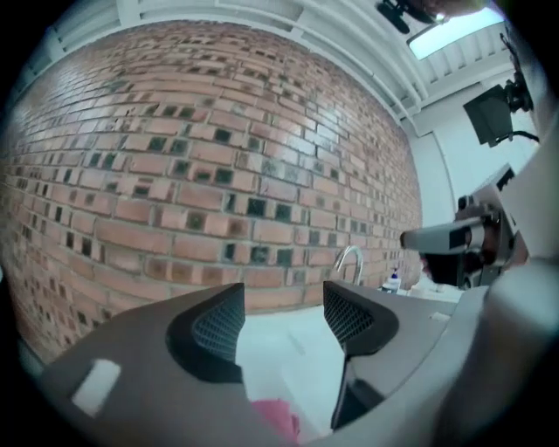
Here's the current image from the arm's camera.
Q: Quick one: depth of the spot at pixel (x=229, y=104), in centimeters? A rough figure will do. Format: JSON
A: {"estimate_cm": 32}
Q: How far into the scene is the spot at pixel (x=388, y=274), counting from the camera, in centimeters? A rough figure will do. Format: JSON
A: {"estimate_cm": 60}
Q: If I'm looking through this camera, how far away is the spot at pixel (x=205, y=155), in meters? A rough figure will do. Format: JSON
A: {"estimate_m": 0.30}
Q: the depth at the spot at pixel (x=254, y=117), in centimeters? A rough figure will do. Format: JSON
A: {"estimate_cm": 35}
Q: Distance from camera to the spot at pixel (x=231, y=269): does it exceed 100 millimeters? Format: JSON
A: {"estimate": true}
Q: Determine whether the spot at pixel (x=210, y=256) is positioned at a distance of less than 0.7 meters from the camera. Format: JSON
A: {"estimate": true}
